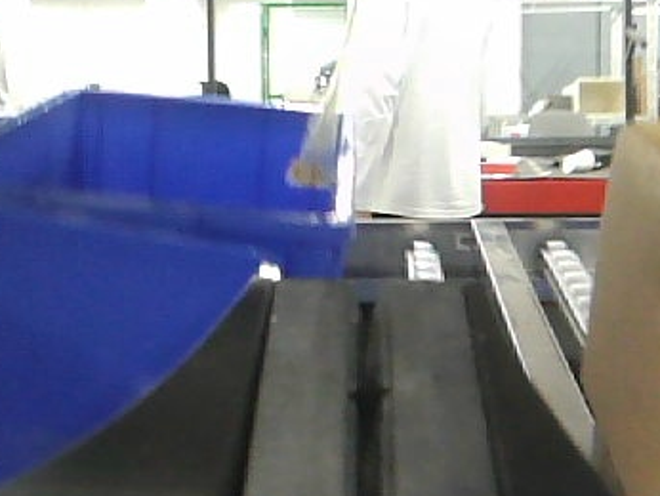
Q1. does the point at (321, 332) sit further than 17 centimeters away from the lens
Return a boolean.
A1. False

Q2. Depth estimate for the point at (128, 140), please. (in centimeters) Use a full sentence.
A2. The point at (128, 140) has a depth from the camera of 114.4 centimeters.

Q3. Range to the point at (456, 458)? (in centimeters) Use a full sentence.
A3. The camera sees the point at (456, 458) at a depth of 9.2 centimeters.

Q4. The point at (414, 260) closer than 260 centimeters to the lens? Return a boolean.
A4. True

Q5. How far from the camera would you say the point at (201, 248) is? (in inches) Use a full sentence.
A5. The estimated depth of the point at (201, 248) from the camera is 23.4 inches.

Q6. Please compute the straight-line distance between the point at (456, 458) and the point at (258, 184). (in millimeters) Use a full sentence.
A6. As the crow flies, the point at (456, 458) to the point at (258, 184) is 1059 millimeters.

